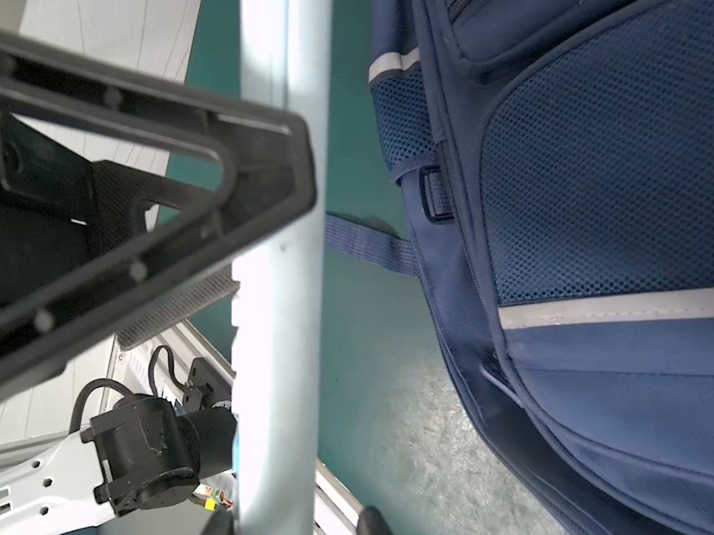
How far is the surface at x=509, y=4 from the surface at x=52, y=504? Straight line: 40.3cm.
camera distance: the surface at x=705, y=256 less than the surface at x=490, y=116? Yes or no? yes
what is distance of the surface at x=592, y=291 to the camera About 18.2cm.
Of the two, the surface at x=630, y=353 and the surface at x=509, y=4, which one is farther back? It's the surface at x=509, y=4.
